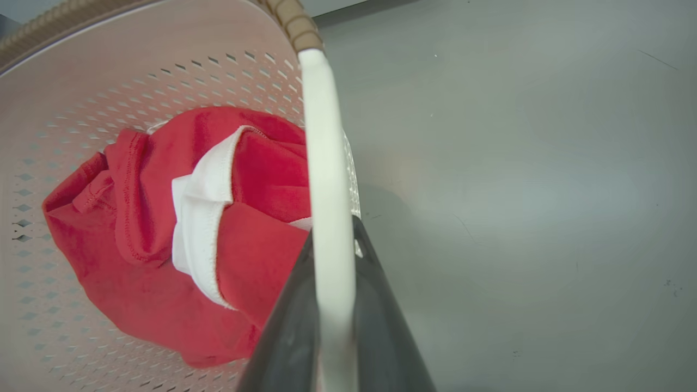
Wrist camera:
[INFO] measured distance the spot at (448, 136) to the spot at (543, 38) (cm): 14.1
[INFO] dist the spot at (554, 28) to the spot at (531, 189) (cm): 17.0
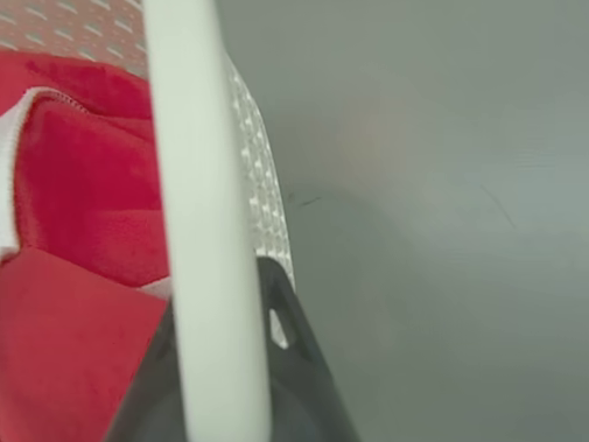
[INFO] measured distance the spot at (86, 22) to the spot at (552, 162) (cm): 21.9
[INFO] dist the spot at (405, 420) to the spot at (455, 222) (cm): 10.2
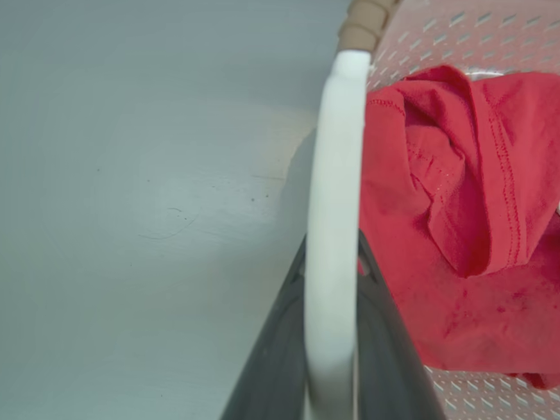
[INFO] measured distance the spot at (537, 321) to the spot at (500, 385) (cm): 5.6
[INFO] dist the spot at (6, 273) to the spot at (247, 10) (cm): 22.0
